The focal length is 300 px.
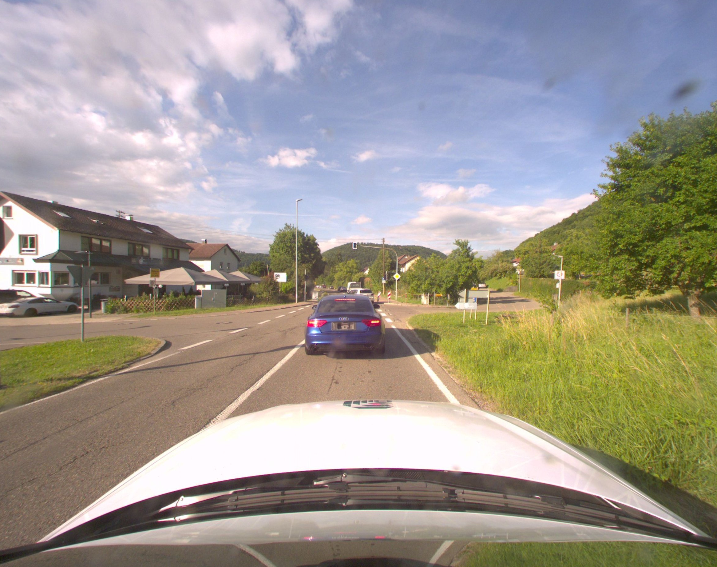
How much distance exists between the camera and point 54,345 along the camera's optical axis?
378 inches

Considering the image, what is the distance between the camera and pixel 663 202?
10.6m

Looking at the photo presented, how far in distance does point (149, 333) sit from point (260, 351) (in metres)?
8.13

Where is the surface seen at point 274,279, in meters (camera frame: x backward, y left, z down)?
(-30.83, 8.63, -0.42)

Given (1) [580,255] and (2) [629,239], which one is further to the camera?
(1) [580,255]

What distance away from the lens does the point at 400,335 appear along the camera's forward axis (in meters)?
9.45

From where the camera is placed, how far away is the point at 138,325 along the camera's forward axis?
52.9 ft

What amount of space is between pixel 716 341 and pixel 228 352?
10.6m

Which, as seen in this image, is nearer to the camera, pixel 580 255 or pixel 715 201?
pixel 715 201

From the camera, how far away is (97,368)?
20.0 feet

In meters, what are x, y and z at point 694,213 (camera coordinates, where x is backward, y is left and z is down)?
(-9.70, -11.13, -2.29)

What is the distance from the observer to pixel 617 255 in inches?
478

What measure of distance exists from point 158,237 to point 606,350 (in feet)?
150

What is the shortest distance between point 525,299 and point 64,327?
42.0 meters

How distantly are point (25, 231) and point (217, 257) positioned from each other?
2612 cm

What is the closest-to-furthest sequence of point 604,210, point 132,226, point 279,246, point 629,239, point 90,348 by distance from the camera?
point 90,348
point 629,239
point 604,210
point 132,226
point 279,246

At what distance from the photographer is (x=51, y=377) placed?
5410mm

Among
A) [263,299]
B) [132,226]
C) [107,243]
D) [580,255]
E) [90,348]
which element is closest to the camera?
[90,348]

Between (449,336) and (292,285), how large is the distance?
3460cm

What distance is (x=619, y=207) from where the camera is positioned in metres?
10.9

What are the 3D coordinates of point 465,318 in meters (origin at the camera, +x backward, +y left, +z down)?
(-14.08, -5.10, 1.66)

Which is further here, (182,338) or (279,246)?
(279,246)

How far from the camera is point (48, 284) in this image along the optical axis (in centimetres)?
2513
